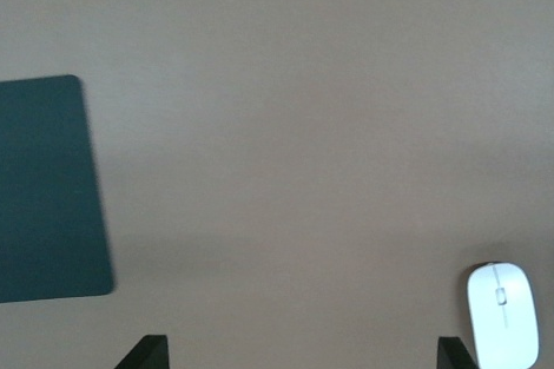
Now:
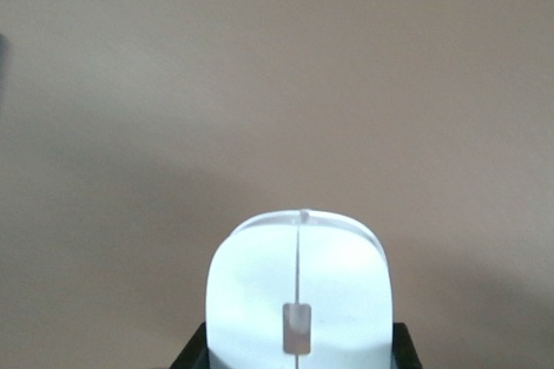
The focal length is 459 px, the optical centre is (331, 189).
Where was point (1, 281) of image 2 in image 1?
[142, 243]
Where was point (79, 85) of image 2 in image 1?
[144, 91]
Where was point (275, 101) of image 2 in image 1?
[284, 54]
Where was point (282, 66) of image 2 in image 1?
[280, 28]
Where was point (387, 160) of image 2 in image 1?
[374, 68]
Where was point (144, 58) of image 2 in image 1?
[183, 56]
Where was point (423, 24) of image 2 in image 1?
out of view
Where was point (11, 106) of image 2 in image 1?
[102, 122]
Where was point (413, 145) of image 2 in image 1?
[388, 52]
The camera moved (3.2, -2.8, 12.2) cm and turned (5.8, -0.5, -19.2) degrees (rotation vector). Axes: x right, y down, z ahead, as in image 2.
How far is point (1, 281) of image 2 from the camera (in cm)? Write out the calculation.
In image 1: (142, 243)
Lens distortion: small
Without the rotation = (142, 243) rotated by (-5.8, 0.5, 19.2) degrees = (130, 224)
Shift in x = 130 - 1 = 129 px
Pixels from centre = 130 - 331 = -201 px
Depth = (focal length × move right - pixels from centre × move ahead) / shift = (459 × 3.2 - (-201) × 12.2) / 129 = (1468.8 - (-2452.2)) / 129 = 3921 / 129 = 30.4 cm
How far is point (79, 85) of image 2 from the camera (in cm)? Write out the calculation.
In image 1: (144, 91)
Lens distortion: small
Without the rotation = (144, 91) rotated by (-5.8, 0.5, 19.2) degrees = (187, 85)
Shift in x = 187 - 79 = 108 px
Pixels from centre = 187 - 331 = -144 px
Depth = (focal length × move right - pixels from centre × move ahead) / shift = (459 × 3.2 - (-144) × 12.2) / 108 = (1468.8 - (-1756.8)) / 108 = 3225.6 / 108 = 29.9 cm
